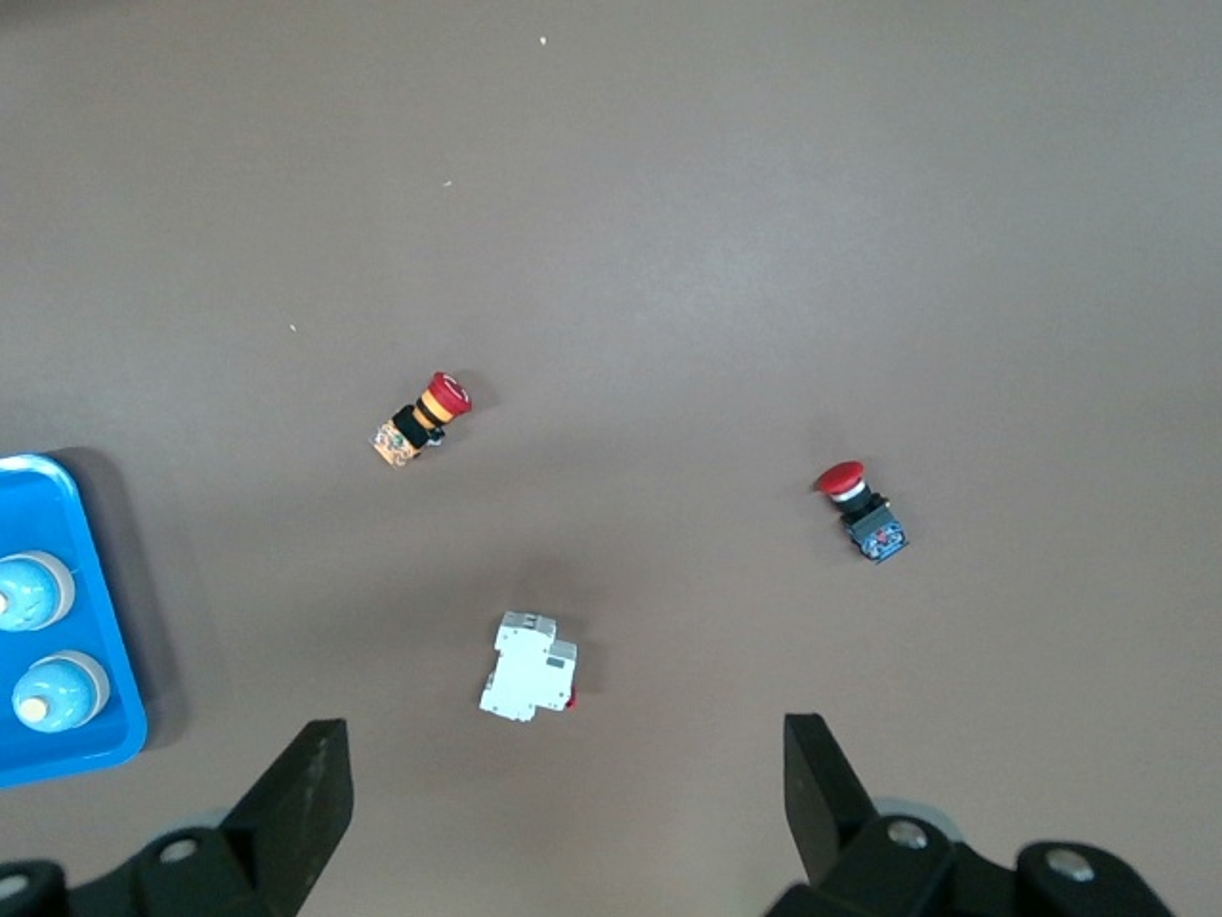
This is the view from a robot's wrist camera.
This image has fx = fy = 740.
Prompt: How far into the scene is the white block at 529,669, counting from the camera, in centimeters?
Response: Its depth is about 58.6 centimeters.

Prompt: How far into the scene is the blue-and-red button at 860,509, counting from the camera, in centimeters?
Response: Its depth is about 58.0 centimeters.

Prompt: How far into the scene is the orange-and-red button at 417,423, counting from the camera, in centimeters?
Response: Its depth is about 56.6 centimeters.

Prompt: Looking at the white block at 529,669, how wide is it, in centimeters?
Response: 6.4 centimeters

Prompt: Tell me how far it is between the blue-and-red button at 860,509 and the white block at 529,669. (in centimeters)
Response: About 29.0 centimeters, straight-line.

